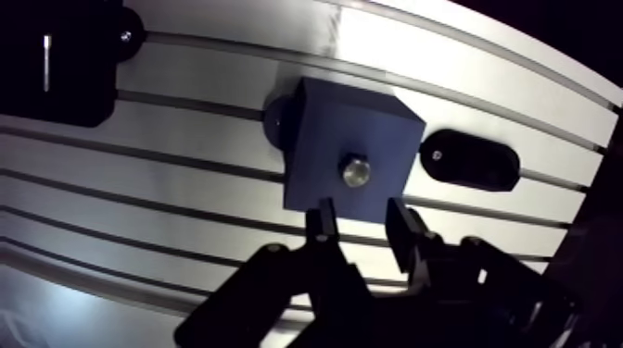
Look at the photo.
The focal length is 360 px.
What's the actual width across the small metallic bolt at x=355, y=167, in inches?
Around 0.7 in across.
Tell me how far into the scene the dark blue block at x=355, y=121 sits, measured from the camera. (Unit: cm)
Its depth is about 20.2 cm.
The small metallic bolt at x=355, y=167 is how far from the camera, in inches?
Estimated at 8.0 in.
